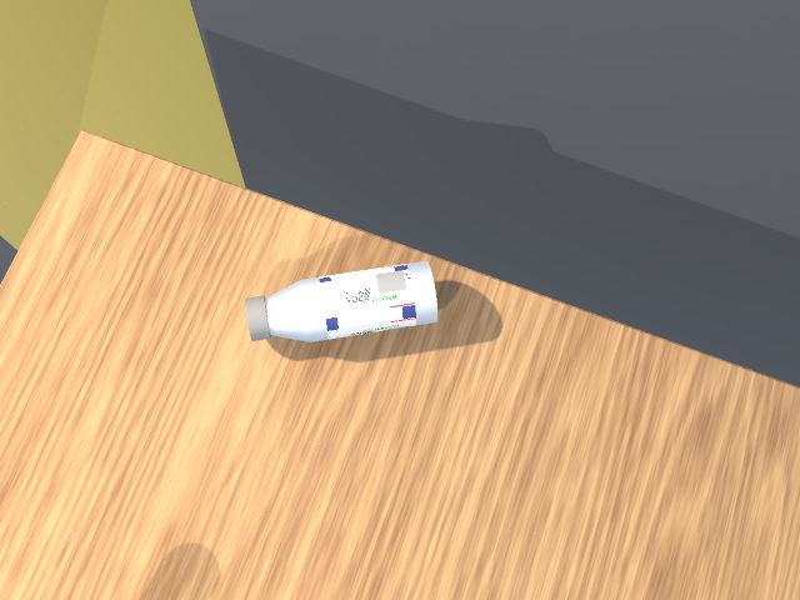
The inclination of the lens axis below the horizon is 74 deg.
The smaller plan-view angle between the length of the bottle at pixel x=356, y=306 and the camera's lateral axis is 10 deg.
